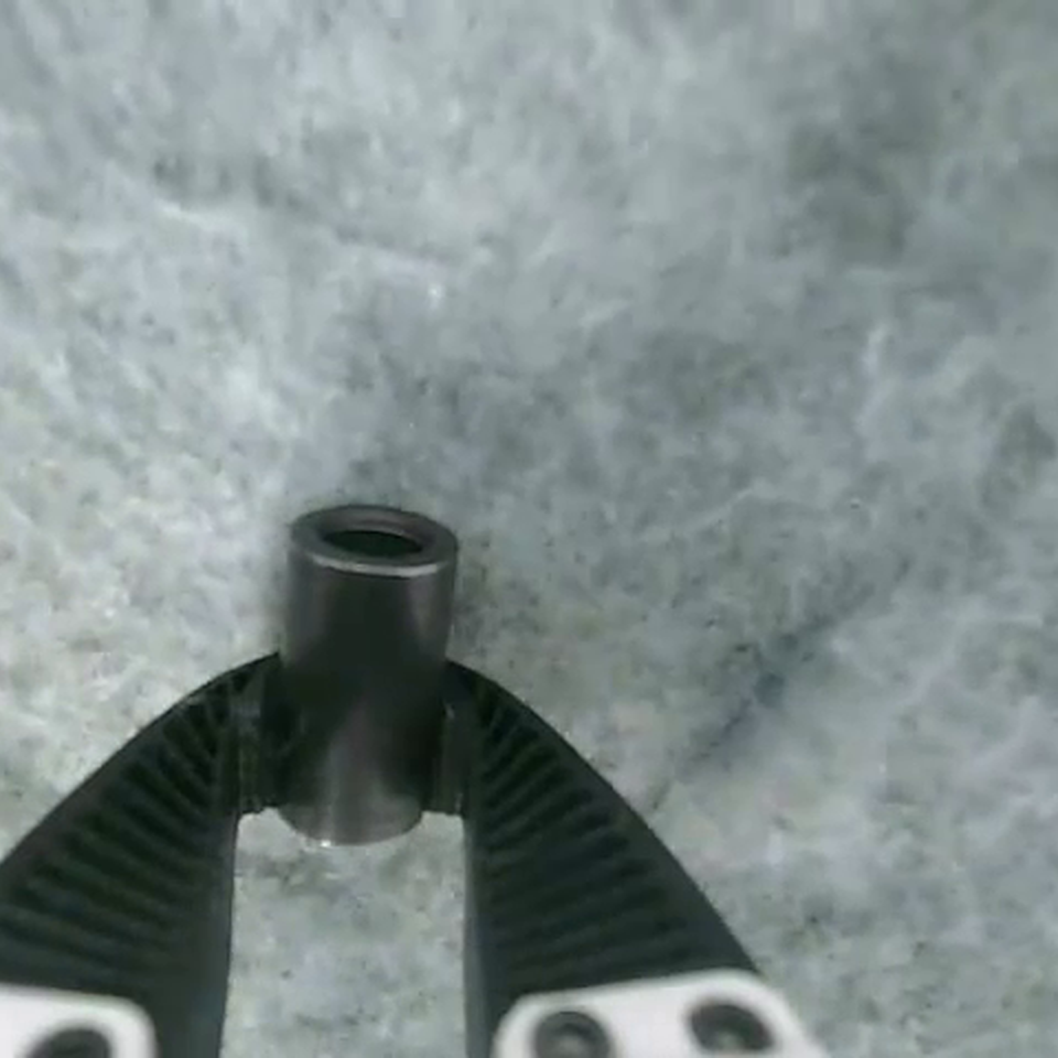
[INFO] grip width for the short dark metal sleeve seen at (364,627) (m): 0.017
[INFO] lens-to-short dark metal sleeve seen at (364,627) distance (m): 0.101
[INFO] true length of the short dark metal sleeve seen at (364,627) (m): 0.037
